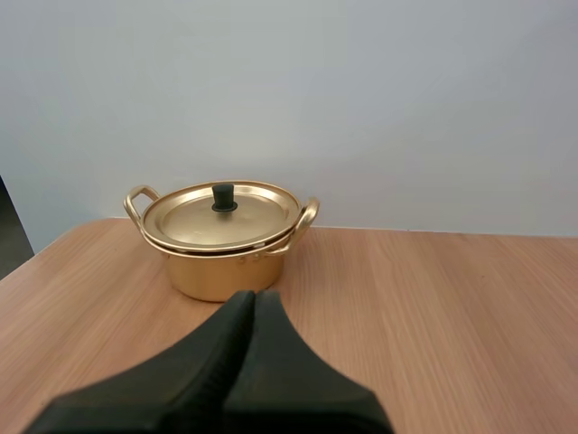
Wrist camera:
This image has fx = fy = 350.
**Question:** Work out how far the lid is from the camera's viewpoint. I need it in inches. Round it. Reply in plain English.
**Answer:** About 14 inches.

**Question:** From the camera, how far is the pot, in inches? Round it. Reply in plain English.
**Answer:** 13 inches from the camera.

